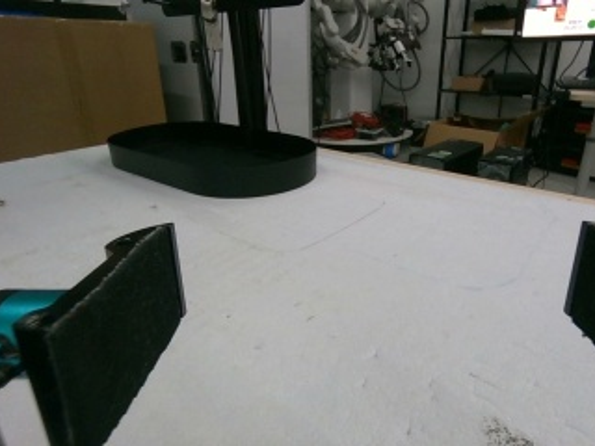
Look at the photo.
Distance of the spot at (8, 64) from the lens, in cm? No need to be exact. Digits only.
167
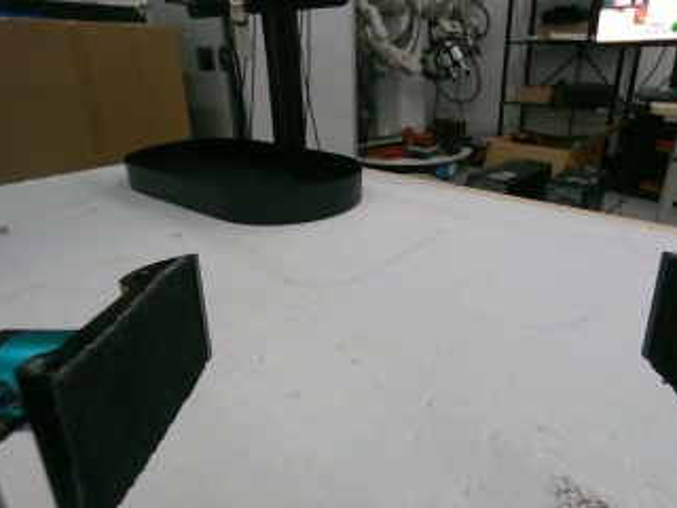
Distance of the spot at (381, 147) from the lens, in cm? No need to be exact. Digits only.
302
